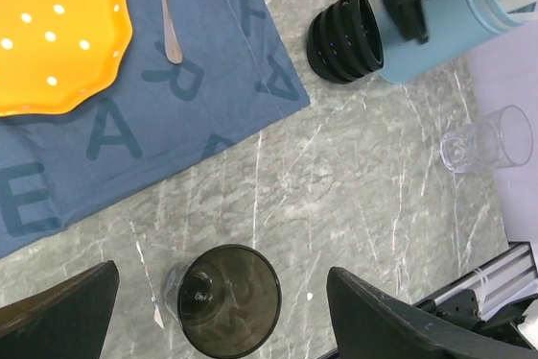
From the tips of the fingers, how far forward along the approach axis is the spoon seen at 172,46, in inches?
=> 11.7 in
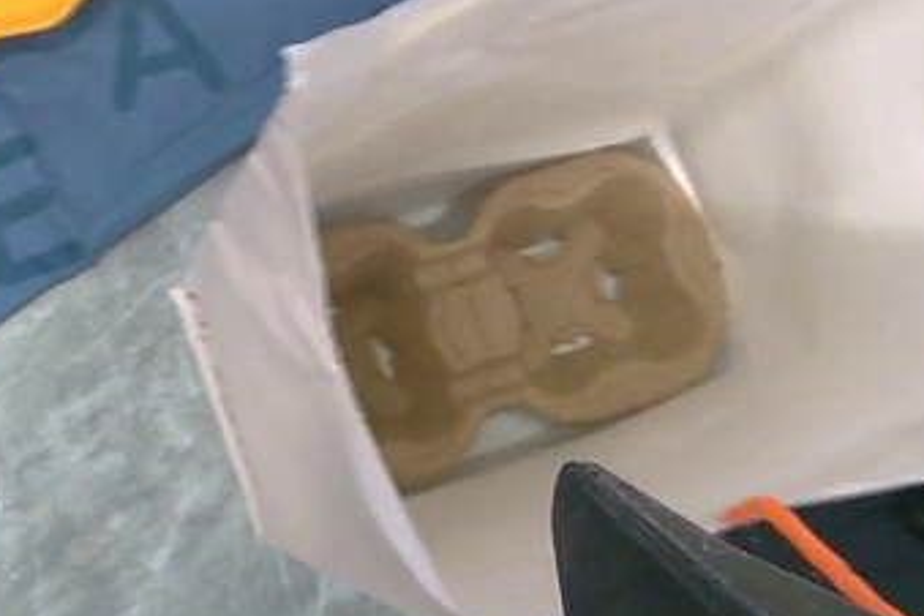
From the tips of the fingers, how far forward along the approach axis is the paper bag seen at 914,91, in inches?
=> 7.0 in
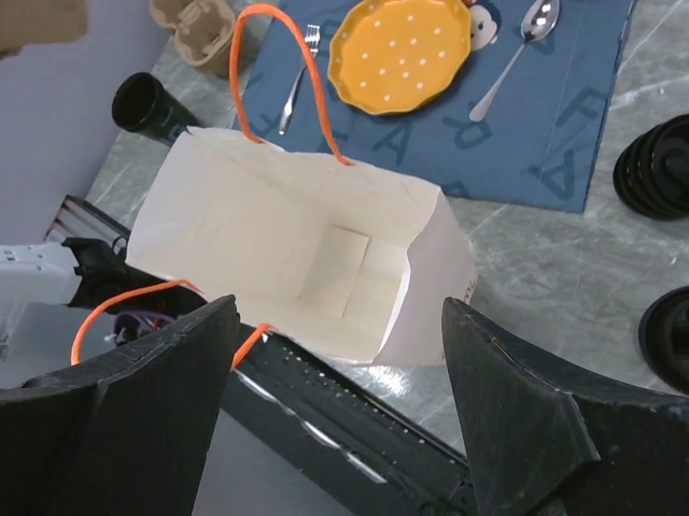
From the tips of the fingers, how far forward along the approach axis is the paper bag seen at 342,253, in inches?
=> 10.8 in
